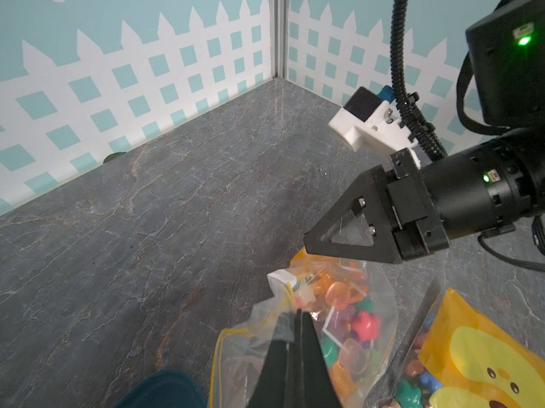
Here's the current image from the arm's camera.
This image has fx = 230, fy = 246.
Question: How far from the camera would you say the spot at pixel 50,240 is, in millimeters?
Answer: The spot at pixel 50,240 sits about 321 mm away.

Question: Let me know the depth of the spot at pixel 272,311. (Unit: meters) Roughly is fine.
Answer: Estimated at 0.09 m.

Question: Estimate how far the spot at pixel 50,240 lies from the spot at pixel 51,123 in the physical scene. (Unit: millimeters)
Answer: That's roughly 168 mm.

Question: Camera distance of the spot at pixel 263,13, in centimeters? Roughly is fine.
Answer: Roughly 52 cm.

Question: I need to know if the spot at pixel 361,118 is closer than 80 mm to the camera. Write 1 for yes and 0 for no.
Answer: 0

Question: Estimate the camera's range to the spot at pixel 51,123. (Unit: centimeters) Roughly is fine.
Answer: Roughly 37 cm from the viewpoint.

